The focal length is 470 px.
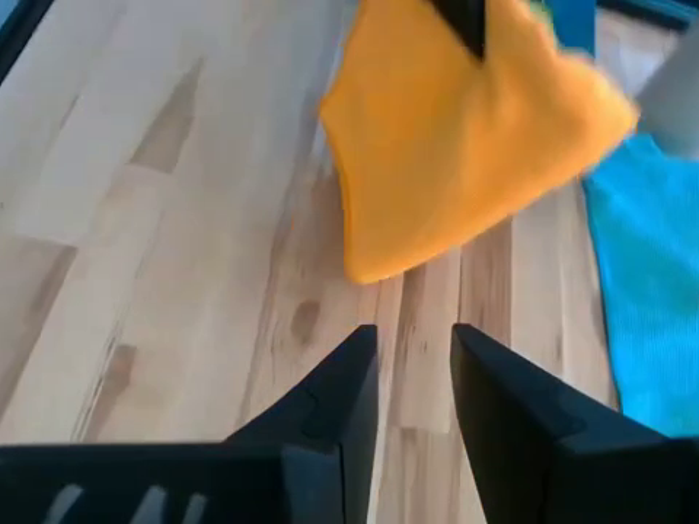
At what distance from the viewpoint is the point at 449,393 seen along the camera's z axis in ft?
1.06

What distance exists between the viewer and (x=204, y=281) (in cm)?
32.4

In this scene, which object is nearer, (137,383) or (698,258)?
(137,383)

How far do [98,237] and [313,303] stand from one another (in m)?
0.15

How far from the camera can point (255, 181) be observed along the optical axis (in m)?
0.36

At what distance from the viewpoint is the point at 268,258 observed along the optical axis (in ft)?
1.11

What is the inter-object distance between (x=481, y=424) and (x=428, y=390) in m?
0.25

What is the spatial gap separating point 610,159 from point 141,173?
0.39 metres

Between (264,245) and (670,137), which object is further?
(670,137)

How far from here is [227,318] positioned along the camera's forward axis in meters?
0.32

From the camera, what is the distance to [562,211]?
1.342 feet

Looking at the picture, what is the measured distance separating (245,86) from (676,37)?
0.53 meters

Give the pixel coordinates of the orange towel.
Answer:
(469, 131)

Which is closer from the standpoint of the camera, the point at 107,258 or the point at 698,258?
the point at 107,258

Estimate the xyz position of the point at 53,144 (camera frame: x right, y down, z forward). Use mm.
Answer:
(-210, -83, 342)

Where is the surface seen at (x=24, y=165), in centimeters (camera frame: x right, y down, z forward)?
(-22.3, -6.6, 33.2)

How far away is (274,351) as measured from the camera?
12.35 inches

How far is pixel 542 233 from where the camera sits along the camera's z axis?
0.40 metres
